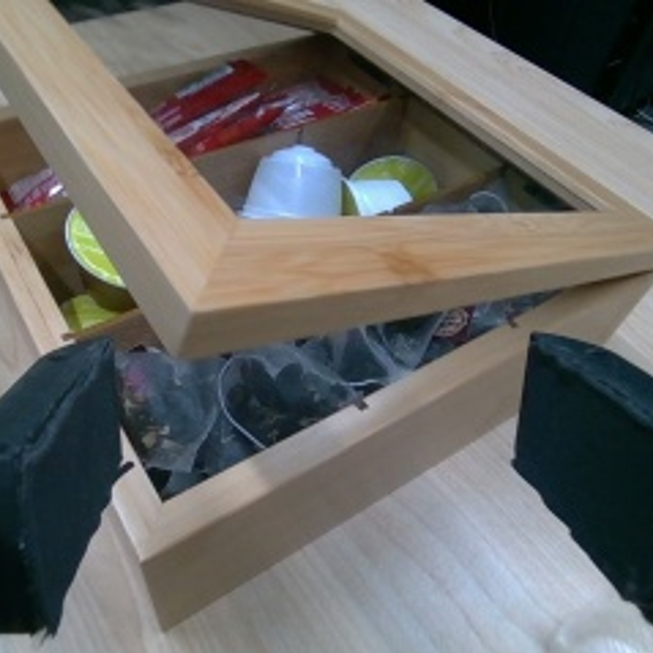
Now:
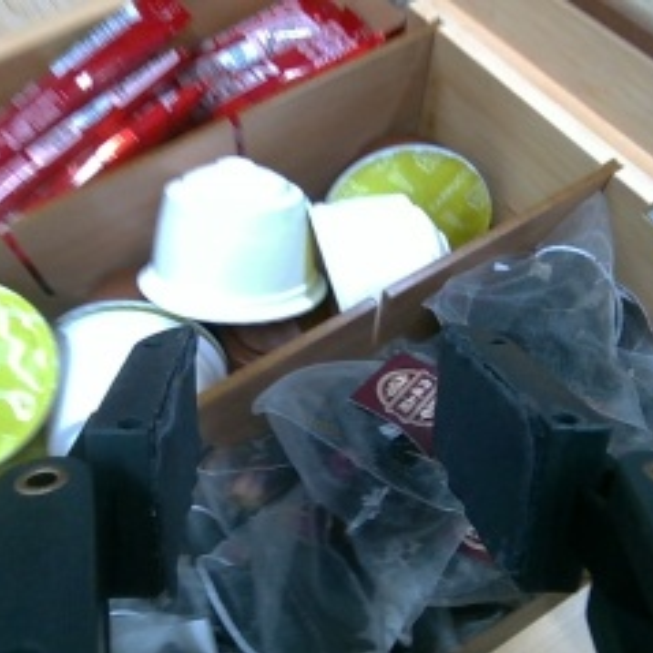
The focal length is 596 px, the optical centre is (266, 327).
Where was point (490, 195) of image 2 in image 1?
[439, 190]
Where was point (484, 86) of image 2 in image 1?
[437, 126]
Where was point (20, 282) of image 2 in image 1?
hidden
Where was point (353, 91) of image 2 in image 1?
[362, 124]
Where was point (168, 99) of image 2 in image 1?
[253, 118]
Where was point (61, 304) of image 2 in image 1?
hidden
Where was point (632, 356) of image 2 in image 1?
hidden
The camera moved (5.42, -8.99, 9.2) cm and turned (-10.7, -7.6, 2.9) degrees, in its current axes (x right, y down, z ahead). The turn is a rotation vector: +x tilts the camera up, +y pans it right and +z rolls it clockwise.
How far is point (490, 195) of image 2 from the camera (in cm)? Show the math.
In image 1: (439, 190)
Lens distortion: small
With the camera's turn undone = (439, 190) rotated by (10.7, 7.6, -2.9) degrees = (533, 43)
Shift in y = 43 − 195 = -152 px
Pixels from centre = 43 − 327 = -284 px
Depth = (focal length × move down − pixels from centre × move ahead) / shift = (596 × (-8.99) − (-284) × 9.2) / (-152) = (-5358.04 − (-2612.8)) / (-152) = -2745.24 / (-152) = 18.1 cm
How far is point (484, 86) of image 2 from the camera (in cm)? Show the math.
In image 1: (437, 126)
Lens distortion: small
With the camera's turn undone = (437, 126) rotated by (10.7, 7.6, -2.9) degrees = (532, -35)
Shift in y = -35 − 86 = -121 px
Pixels from centre = -35 − 327 = -362 px
Depth = (focal length × move down − pixels from centre × move ahead) / shift = (596 × (-8.99) − (-362) × 9.2) / (-121) = (-5358.04 − (-3330.4)) / (-121) = -2027.64 / (-121) = 16.8 cm
